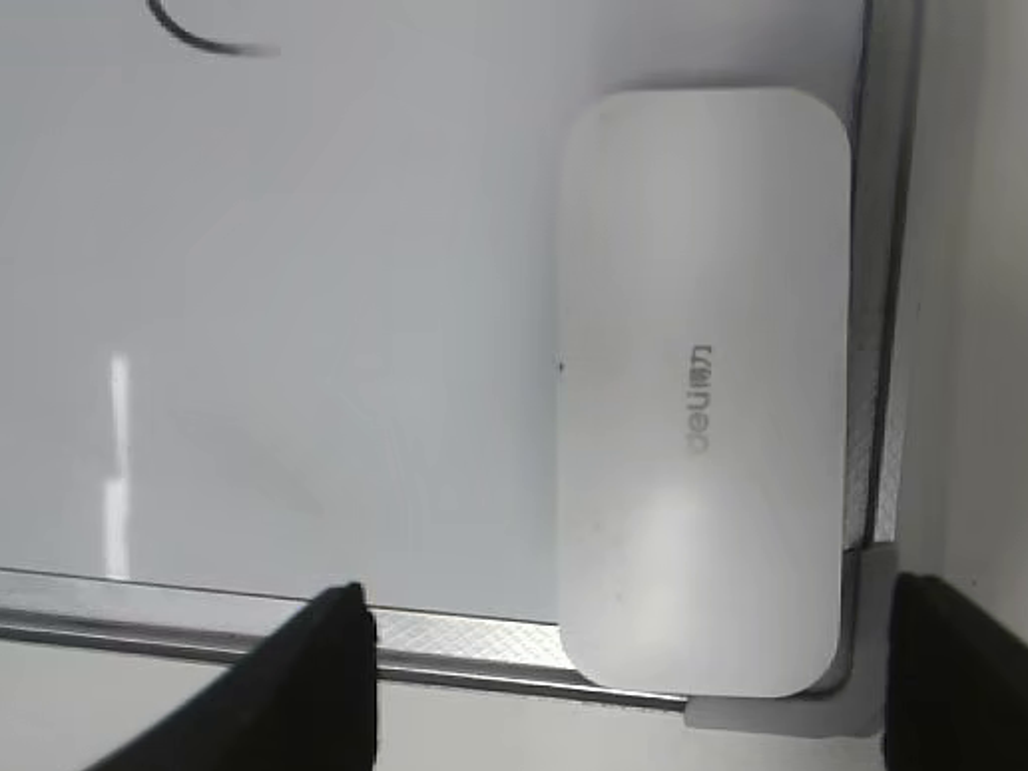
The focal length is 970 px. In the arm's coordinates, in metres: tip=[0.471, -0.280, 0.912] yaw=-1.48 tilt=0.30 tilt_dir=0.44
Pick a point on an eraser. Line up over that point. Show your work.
Eraser: at (692, 381)
Where the gripper would land: (665, 485)
Error right in the picture ≈ 0.006 m
Error up in the picture ≈ 0.024 m
Picture right, in the arm's axes = (cos(yaw), sin(yaw)) = (cos(-1.48), sin(-1.48)) = (0.091, -0.996)
Picture up, in the arm's axes = (-sin(yaw), cos(yaw)) = (0.996, 0.091)
Move = error right × picture right + error up × picture up = 0.006 × (0.091, -0.996) + 0.024 × (0.996, 0.091) = (0.024, -0.004) m
Goal = tip + move = (0.471, -0.280) + (0.024, -0.004) = (0.495, -0.284) m
Length of the move = √(0.024² + (-0.004)²) = 0.024 m
Lined up before the move (within 0.02 m)? 0.024 ≥ 0.02, so no
